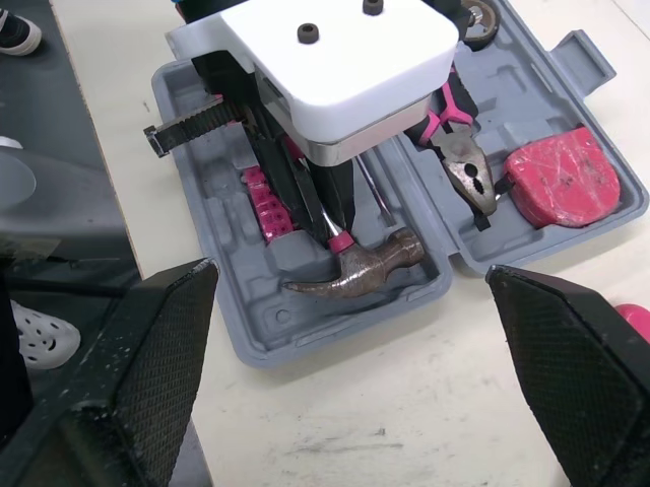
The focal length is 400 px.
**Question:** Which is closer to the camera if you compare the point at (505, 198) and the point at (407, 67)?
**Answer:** The point at (407, 67) is closer to the camera.

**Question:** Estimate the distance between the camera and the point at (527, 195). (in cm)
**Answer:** The camera is 22.5 cm from the point at (527, 195).

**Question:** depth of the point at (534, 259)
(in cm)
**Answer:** Roughly 21.2 cm.

